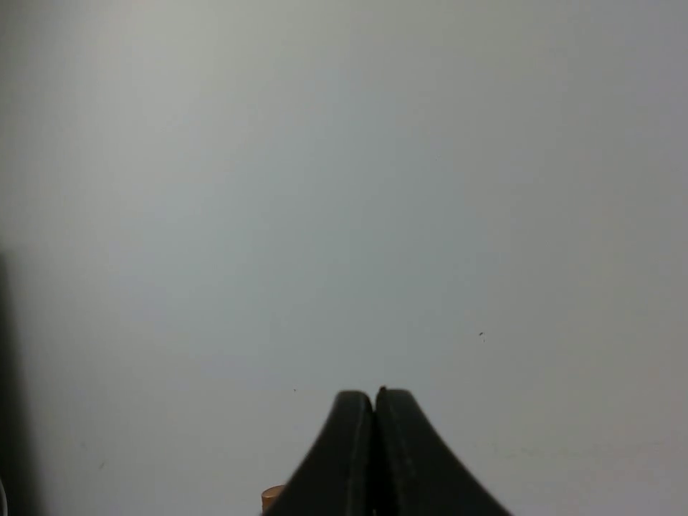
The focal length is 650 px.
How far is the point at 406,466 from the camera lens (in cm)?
8.4

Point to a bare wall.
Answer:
[382, 178]

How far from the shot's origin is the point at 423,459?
0.087m

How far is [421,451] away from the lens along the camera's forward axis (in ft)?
0.293

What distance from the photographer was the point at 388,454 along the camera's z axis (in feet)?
0.299

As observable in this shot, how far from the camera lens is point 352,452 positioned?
8.9 centimetres
